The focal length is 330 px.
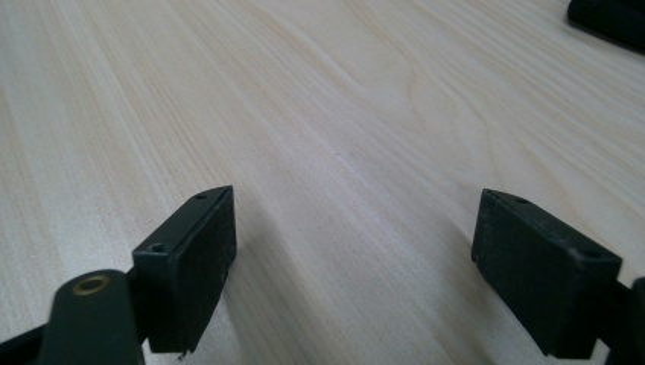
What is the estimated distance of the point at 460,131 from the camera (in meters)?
0.128

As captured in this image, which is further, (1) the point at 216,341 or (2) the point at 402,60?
(2) the point at 402,60

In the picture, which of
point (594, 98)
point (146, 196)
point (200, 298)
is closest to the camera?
point (200, 298)

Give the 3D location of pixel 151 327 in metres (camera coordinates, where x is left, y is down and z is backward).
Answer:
(0.031, 0.027, -0.060)

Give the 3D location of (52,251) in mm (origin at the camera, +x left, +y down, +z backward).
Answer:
(88, 23, -107)

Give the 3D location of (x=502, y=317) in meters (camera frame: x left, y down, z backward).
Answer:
(-0.053, 0.039, -0.096)

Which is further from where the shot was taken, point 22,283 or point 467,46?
point 467,46

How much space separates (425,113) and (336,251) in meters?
0.068

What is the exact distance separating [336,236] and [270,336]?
1.41 inches

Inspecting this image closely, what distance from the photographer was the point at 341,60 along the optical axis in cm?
14.8

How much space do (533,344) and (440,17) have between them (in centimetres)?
14.6

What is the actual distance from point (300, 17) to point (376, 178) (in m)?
0.097

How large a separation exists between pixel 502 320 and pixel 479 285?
11 millimetres

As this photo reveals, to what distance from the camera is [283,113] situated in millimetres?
134

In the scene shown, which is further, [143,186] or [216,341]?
[143,186]

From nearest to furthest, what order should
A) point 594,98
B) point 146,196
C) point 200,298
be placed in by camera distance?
point 200,298 → point 146,196 → point 594,98

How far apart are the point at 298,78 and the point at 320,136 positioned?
0.033 meters

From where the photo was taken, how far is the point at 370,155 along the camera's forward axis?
123 mm

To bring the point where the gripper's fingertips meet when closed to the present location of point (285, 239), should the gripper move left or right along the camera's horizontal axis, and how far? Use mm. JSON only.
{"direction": "left", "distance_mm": 21}

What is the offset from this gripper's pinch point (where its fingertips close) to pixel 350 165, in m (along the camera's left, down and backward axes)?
(-0.002, -0.013, -0.009)

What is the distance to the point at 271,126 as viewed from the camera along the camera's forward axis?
0.130m

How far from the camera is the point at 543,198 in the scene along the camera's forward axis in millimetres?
114

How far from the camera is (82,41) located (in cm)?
15.9

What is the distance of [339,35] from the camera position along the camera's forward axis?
15.7cm

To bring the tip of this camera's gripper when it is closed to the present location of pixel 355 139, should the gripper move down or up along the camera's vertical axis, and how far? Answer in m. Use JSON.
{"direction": "up", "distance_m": 0.023}

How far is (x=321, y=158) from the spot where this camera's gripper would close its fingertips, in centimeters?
2.0

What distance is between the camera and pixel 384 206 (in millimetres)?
113
